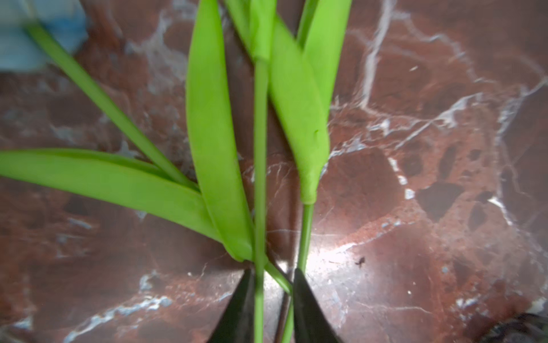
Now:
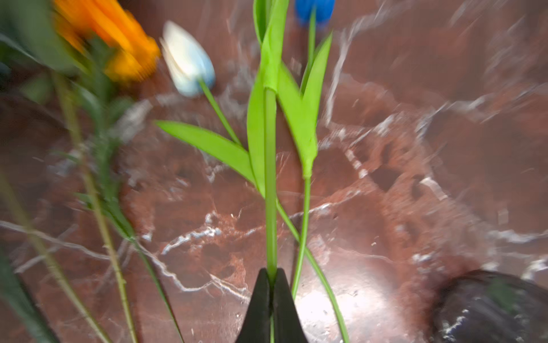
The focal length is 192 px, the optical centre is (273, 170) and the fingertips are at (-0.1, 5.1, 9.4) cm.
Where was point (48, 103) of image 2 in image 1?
out of view
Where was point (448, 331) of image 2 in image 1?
out of view
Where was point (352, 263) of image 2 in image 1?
[377, 320]
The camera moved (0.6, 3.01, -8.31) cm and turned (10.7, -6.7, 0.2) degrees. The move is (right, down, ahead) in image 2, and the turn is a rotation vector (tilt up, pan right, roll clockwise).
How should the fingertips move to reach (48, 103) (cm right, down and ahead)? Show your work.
Match in image 1: out of view, so can't triangulate
Depth by eye ≈ 17.2 cm
Right of the camera ≈ -20.2 cm
Down from the camera ≈ -5.6 cm
Offset = (right, down, depth) − fingertips = (-20.2, -5.6, 17.2) − (-0.1, 5.1, 9.4) = (-20.1, -10.7, 7.8) cm
Would closing now pinch that exact spot? no
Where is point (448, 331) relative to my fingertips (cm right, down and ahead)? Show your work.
Match in image 1: out of view, so can't triangulate
Depth by eye ≈ 17.0 cm
Right of the camera ≈ 15.6 cm
Down from the camera ≈ 13.3 cm
Offset = (right, down, depth) − fingertips = (15.6, 13.3, 17.0) − (-0.1, 5.1, 9.4) = (15.7, 8.2, 7.6) cm
Would closing now pinch that exact spot? no
